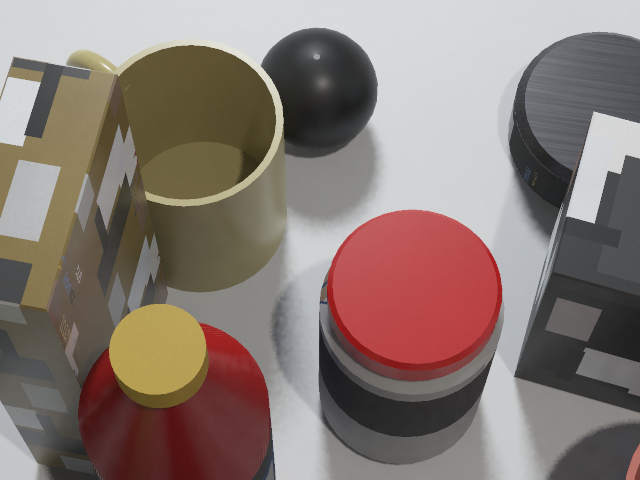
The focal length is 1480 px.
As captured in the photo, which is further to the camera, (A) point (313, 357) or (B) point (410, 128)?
(B) point (410, 128)

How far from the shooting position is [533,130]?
0.673 meters

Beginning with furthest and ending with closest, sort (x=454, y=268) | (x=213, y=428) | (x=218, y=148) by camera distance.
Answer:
(x=218, y=148) → (x=454, y=268) → (x=213, y=428)

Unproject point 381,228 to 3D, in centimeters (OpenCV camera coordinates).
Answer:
(2.3, -0.4, 56.1)

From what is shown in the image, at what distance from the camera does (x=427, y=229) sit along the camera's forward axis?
1.839 ft

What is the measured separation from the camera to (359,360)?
550mm

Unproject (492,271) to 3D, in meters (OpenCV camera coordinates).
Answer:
(0.064, 0.012, 0.553)

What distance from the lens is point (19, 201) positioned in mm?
481

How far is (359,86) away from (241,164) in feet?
0.235

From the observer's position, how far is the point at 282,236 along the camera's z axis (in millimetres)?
687

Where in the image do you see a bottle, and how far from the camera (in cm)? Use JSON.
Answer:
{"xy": [175, 403], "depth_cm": 46.4}

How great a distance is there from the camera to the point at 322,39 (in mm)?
670

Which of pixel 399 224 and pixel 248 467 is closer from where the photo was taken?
pixel 248 467

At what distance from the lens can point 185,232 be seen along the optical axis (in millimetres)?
618

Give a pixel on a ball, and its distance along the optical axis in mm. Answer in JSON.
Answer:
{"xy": [322, 87], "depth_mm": 661}

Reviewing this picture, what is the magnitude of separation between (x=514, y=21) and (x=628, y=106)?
89 mm

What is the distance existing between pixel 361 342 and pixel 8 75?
0.516 feet

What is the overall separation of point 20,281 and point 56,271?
1.2 centimetres

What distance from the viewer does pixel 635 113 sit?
676mm
